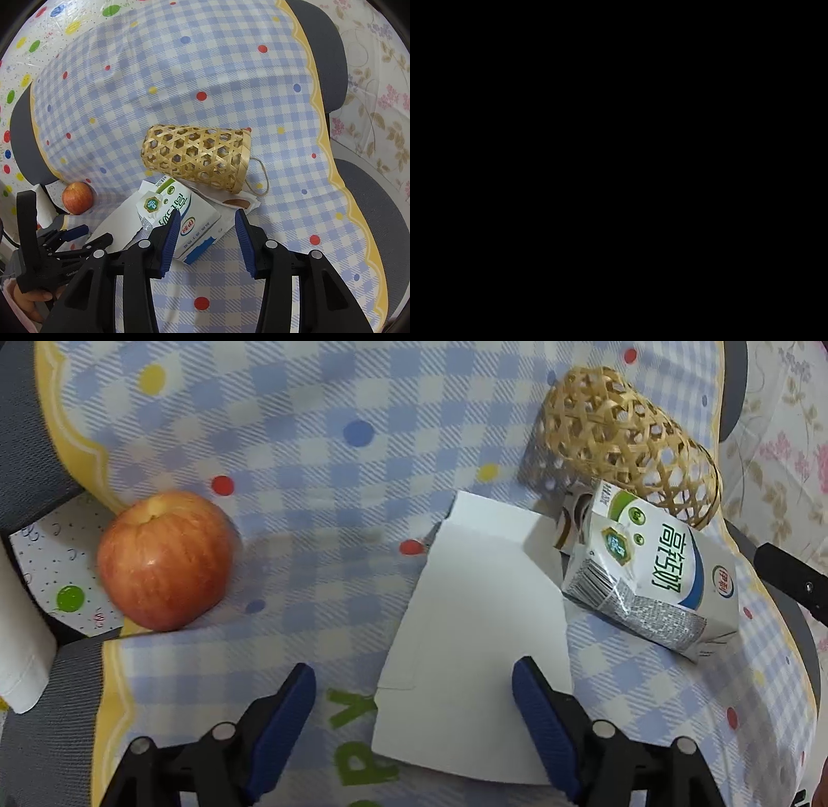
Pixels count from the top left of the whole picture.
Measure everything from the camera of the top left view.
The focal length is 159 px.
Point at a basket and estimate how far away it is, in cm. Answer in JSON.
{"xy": [197, 157], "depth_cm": 17.8}
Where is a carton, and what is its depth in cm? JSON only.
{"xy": [190, 225], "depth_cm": 14.8}
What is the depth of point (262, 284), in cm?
12.9
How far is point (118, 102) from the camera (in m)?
0.20
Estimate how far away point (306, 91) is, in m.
0.20
